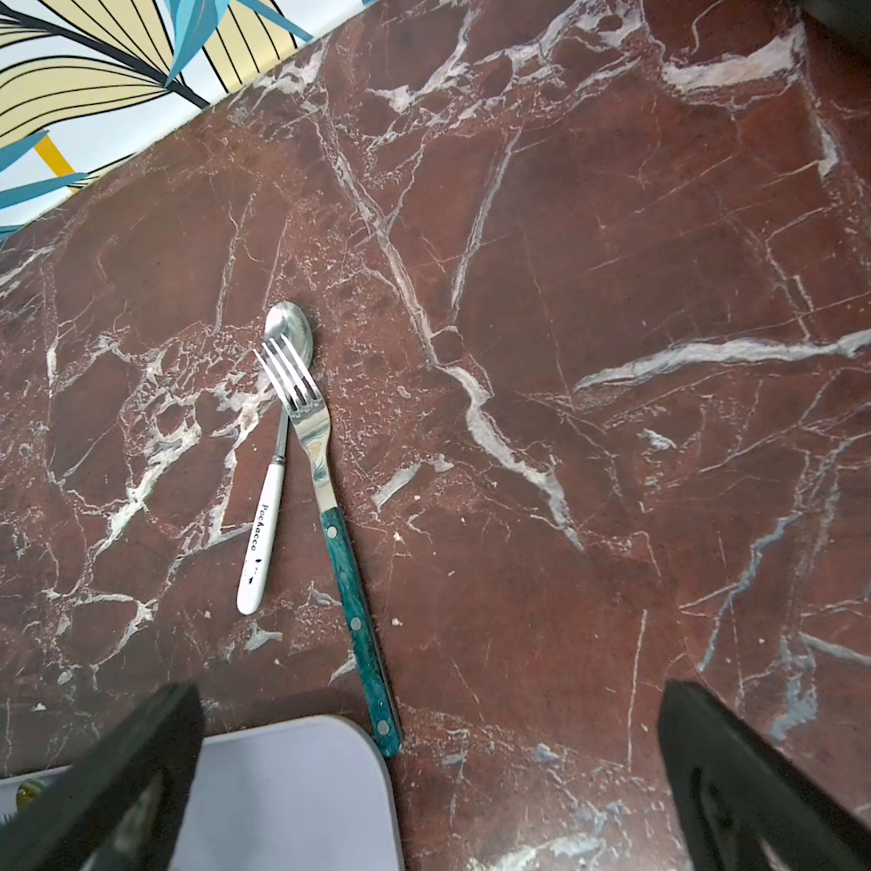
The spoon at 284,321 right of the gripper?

No

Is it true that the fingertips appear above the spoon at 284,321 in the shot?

No.

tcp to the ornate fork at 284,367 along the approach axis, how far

Estimated 21.9 centimetres.

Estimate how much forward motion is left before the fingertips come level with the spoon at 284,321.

The spoon at 284,321 is 23.9 centimetres ahead.

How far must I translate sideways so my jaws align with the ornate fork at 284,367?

8.8 centimetres left, approximately.

